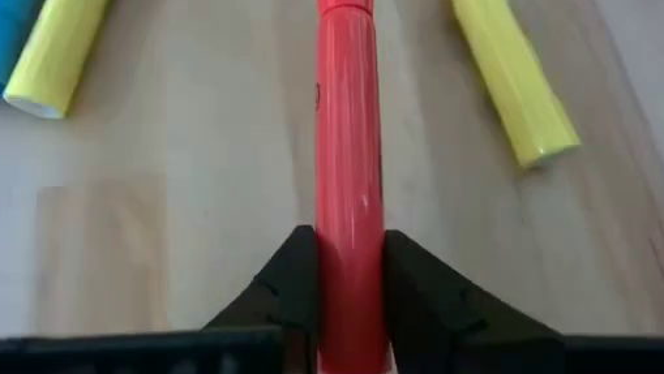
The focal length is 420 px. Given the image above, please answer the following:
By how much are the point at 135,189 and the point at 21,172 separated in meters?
0.04

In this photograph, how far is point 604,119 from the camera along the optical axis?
162mm

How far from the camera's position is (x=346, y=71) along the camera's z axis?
0.336ft

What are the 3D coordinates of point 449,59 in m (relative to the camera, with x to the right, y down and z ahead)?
(0.045, -0.049, 0.162)

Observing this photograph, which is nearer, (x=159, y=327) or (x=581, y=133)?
(x=159, y=327)

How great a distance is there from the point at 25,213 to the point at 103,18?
79 millimetres

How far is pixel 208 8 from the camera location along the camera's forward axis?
16.2cm

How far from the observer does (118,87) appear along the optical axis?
0.15m

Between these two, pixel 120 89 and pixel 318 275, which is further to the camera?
pixel 120 89

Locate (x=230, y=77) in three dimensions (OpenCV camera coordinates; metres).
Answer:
(-0.038, -0.041, 0.154)

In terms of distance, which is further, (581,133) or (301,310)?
(581,133)

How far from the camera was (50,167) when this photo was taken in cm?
14.3

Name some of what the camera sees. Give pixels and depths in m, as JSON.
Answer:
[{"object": "desk", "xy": [157, 236], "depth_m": 0.139}, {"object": "red marker", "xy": [347, 132], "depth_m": 0.099}]

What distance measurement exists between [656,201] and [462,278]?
4.70 inches

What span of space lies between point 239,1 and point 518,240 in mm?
137

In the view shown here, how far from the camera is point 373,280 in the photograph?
9.2 centimetres

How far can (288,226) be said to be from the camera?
0.14m

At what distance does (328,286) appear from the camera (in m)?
0.09
